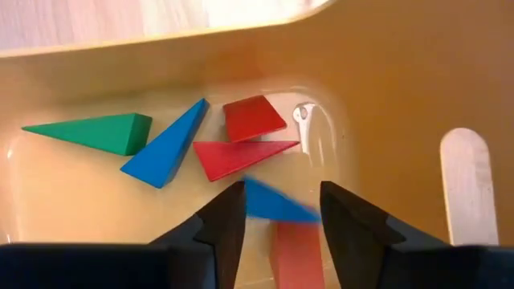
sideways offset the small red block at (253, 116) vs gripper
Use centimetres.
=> Something like 1.4 centimetres left.
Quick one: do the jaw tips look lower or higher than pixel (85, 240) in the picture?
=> The jaw tips are higher in the picture.
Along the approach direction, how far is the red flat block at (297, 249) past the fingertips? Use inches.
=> Something like 1.1 inches.
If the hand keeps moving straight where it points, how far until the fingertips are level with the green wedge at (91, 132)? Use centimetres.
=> About 5.3 centimetres.
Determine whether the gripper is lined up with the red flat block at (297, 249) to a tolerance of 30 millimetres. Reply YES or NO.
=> NO.
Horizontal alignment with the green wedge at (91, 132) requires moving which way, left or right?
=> From what I can see, left.
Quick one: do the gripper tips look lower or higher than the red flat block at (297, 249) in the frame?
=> In the frame, the gripper tips appear higher than the red flat block at (297, 249).
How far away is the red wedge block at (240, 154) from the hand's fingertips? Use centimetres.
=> Roughly 4.4 centimetres.
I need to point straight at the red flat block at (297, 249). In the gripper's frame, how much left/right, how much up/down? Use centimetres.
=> Move the gripper 1.3 centimetres right and 5.8 centimetres down.
